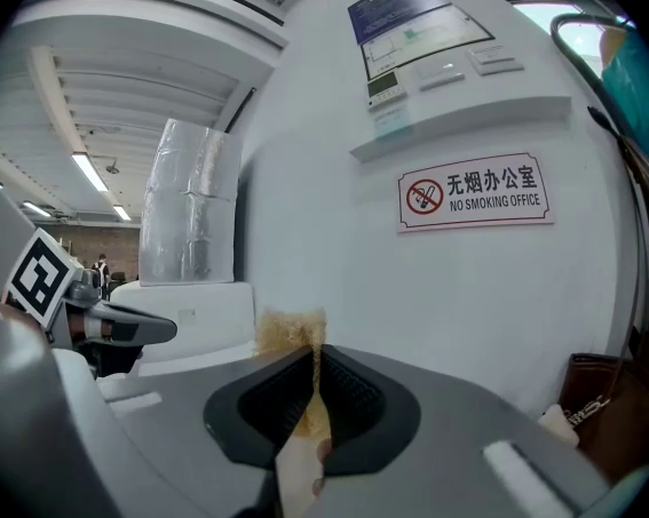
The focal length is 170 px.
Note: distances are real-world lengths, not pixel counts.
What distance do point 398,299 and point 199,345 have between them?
638mm

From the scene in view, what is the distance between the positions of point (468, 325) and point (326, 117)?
609mm

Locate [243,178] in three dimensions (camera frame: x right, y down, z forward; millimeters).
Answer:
(-436, -434, 831)

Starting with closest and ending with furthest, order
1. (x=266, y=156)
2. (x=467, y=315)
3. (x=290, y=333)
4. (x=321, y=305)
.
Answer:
(x=290, y=333) < (x=467, y=315) < (x=321, y=305) < (x=266, y=156)

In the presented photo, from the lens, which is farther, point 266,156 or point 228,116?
point 228,116

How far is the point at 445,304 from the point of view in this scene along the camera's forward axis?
24.0cm

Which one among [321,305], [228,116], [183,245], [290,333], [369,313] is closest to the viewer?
[290,333]

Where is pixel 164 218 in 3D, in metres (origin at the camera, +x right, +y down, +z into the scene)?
(-0.574, -0.146, 0.476)

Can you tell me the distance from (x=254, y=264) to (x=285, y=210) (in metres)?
0.269

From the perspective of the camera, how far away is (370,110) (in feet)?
0.952

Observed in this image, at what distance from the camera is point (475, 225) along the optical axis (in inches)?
8.48

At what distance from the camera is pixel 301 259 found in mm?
478

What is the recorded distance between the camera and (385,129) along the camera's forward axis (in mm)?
273

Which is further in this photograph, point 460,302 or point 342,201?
point 342,201

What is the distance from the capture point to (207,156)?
58.0 cm

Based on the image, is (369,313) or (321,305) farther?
(321,305)

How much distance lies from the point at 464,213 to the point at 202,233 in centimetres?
77.8

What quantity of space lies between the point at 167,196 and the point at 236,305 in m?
0.494

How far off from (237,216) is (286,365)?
90.3cm

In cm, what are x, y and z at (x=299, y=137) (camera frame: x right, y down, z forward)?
(-8.4, -41.7, 51.9)

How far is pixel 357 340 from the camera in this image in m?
0.344

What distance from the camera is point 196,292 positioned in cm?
51.2

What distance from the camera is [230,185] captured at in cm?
66.1
